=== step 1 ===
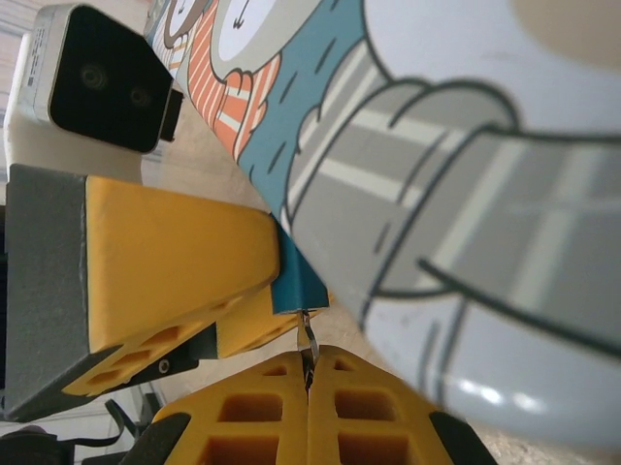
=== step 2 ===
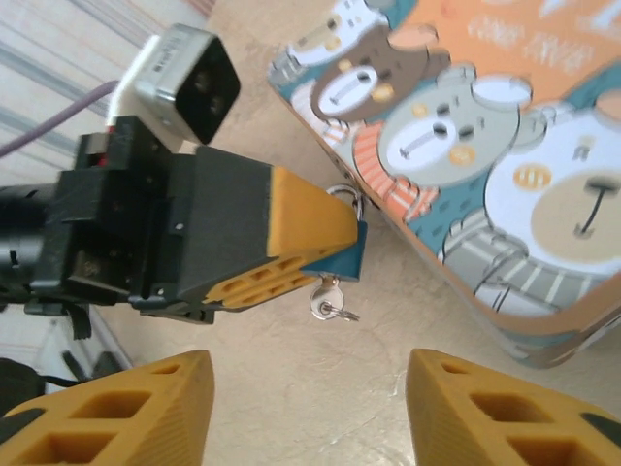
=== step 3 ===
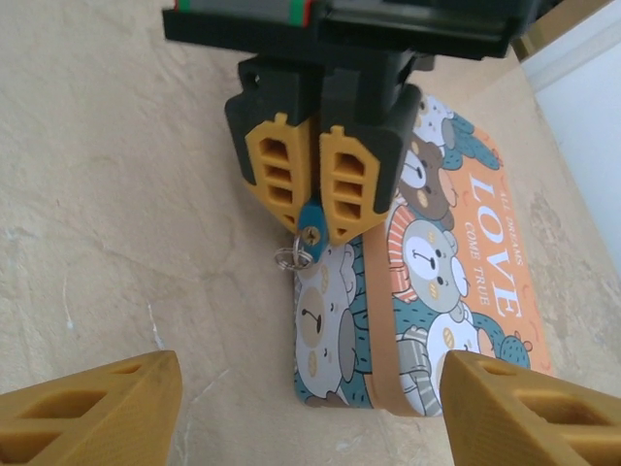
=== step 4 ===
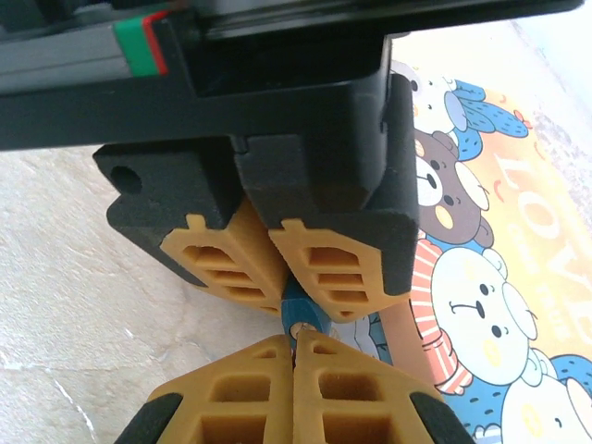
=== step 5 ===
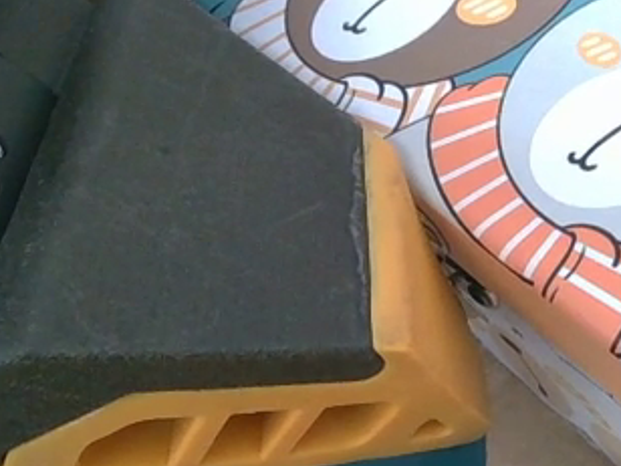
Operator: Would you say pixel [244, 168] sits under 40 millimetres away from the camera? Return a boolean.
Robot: false
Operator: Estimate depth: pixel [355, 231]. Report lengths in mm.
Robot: 82
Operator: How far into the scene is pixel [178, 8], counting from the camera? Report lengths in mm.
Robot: 93
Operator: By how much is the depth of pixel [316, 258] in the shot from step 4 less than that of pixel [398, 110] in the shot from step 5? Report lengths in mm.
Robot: 37
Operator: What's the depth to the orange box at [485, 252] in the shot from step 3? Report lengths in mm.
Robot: 209
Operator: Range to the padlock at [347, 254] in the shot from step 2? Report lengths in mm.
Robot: 153
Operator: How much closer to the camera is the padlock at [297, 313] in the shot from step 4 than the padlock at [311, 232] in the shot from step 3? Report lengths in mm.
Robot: 58
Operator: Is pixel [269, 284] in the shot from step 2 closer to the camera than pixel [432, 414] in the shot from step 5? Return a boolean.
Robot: false
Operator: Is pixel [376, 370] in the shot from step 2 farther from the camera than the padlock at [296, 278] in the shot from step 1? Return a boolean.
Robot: true
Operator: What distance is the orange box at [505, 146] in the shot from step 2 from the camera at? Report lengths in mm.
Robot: 120
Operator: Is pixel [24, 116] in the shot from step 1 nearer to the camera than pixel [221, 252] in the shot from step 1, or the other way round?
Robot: pixel [221, 252] in the shot from step 1
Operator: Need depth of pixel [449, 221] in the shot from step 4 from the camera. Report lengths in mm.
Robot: 132
